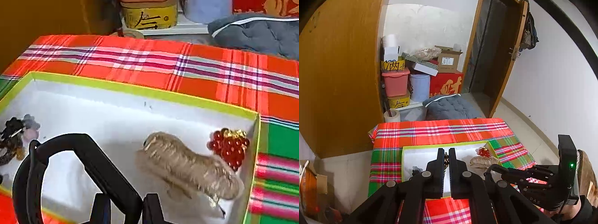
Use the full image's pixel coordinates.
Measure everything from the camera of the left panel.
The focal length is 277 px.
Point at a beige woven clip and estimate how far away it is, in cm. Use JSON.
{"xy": [189, 169], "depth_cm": 19.6}
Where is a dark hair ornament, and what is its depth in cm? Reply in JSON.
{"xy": [7, 147], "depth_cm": 28.6}
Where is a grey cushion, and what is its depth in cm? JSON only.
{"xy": [269, 35], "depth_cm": 73.3}
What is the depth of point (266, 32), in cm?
74.6
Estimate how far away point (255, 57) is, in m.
0.344
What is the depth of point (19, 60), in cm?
43.0
